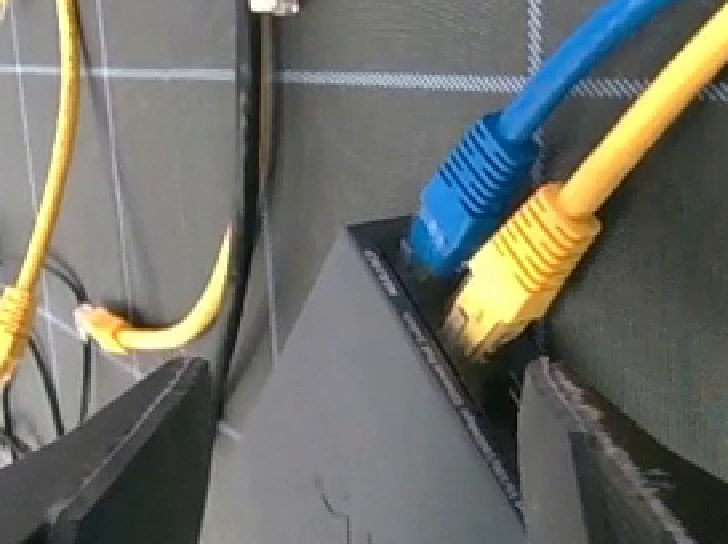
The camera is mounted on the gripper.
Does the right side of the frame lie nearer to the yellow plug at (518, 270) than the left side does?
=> Yes
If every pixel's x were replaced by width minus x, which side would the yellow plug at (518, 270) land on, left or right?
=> Left
